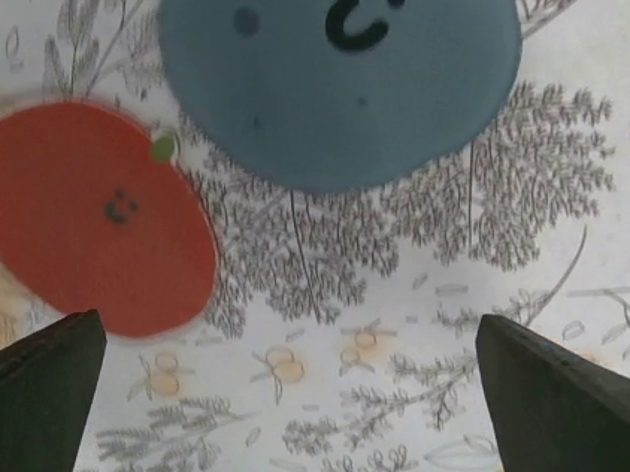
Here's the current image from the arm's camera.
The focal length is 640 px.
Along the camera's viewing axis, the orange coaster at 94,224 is 8.0 inches out.
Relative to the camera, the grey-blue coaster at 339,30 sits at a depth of 6.3 inches.
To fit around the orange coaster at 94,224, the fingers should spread 3.3 inches.
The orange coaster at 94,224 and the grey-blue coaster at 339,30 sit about 3.8 inches from each other.
